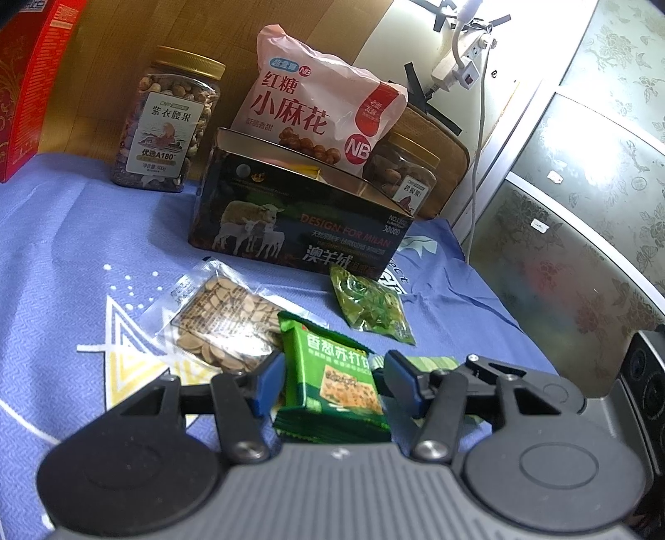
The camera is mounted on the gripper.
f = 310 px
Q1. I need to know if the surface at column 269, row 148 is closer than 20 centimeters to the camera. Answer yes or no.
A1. no

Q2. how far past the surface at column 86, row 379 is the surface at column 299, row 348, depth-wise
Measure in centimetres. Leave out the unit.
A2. 6.1

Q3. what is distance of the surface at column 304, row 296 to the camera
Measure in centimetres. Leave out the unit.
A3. 25.0

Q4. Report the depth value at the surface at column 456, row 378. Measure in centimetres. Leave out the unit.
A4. 9.3

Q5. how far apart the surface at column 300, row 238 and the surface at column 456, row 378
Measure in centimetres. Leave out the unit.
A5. 20.4

